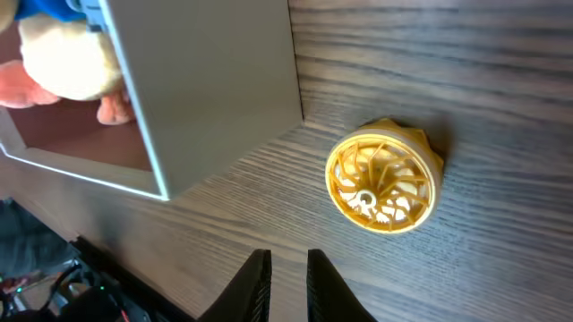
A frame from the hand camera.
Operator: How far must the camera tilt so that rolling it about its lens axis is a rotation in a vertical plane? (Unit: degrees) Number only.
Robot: 49
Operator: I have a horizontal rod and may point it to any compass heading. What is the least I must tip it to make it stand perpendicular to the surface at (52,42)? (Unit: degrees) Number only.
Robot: 64
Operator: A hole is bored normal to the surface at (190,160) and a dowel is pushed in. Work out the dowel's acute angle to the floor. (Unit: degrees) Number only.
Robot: 2
